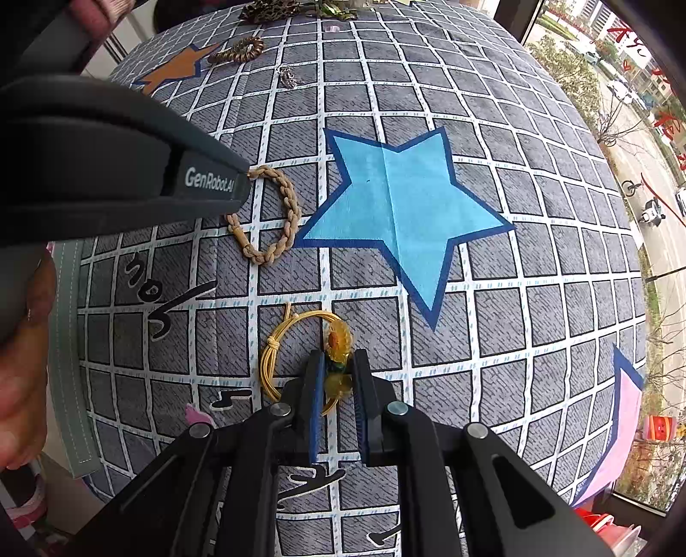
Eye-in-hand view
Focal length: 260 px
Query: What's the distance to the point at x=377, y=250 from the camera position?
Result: 0.15 m.
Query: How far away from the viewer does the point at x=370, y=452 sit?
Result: 0.06 m.
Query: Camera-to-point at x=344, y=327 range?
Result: 0.14 m.
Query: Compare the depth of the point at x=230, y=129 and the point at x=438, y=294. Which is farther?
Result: The point at x=230, y=129.
